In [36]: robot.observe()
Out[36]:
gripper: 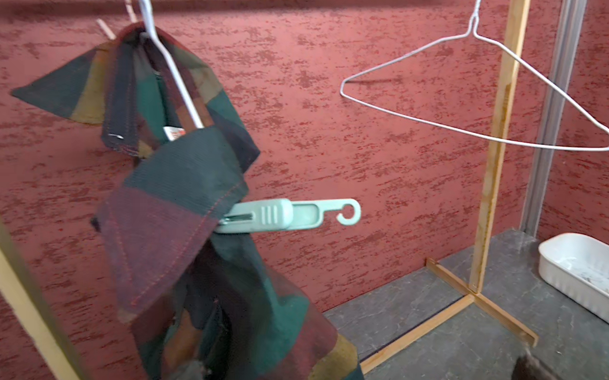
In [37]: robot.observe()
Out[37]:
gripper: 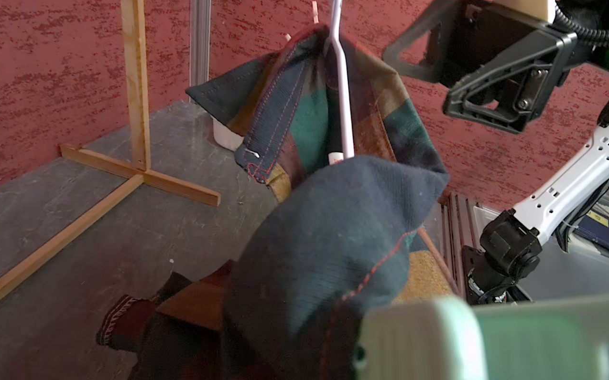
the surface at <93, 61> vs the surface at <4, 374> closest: the surface at <4, 374>
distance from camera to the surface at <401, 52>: 23.6 cm
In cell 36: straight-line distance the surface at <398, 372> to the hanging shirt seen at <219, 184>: 50.0 cm
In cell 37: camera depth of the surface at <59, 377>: 36.7 cm
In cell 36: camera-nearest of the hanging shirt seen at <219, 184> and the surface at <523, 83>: the hanging shirt seen at <219, 184>
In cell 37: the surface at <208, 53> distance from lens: 87.8 cm
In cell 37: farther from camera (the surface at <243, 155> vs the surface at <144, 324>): the surface at <144, 324>
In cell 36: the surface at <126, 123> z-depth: 27.4 cm
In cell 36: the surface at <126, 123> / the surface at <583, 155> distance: 90.9 cm
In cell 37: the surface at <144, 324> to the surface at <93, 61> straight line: 53.8 cm
